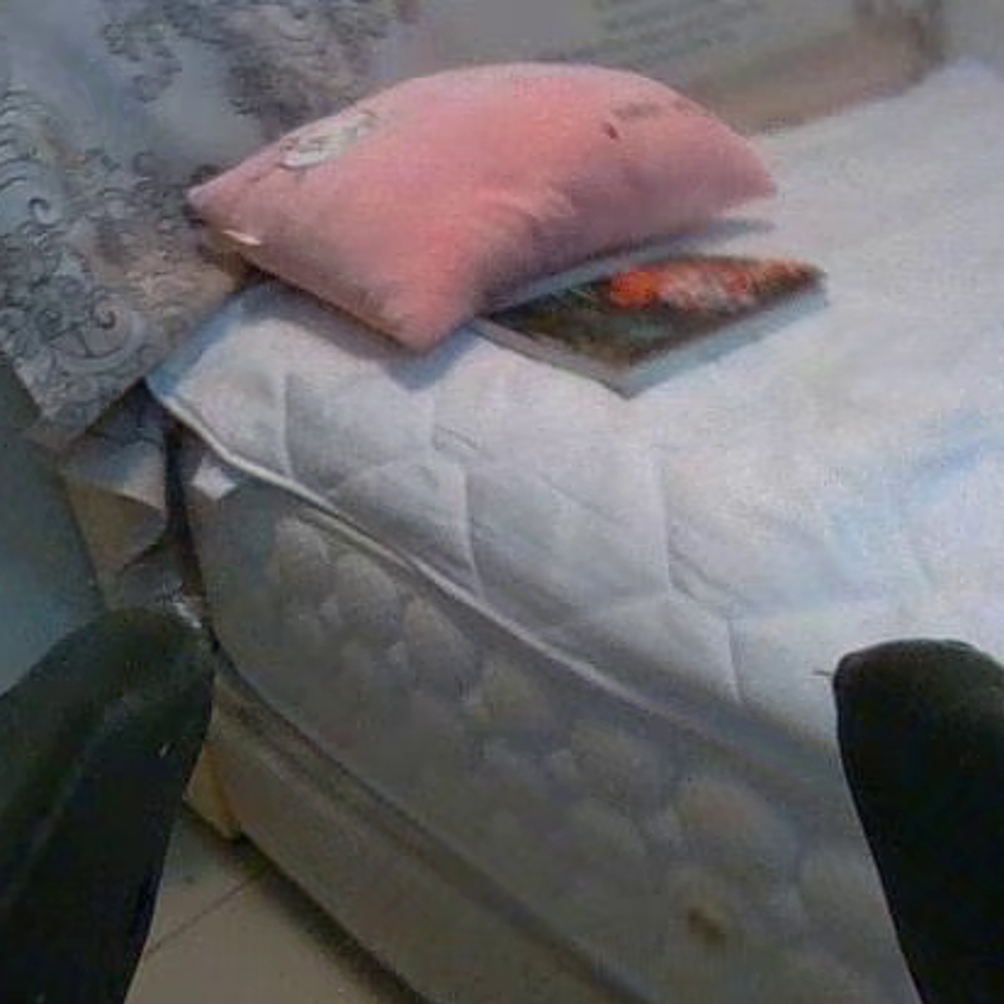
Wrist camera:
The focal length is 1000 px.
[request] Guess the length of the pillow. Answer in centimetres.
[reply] End to end, the pillow spans about 34 cm.
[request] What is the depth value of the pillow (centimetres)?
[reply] The photo places the pillow at a depth of 67 cm.
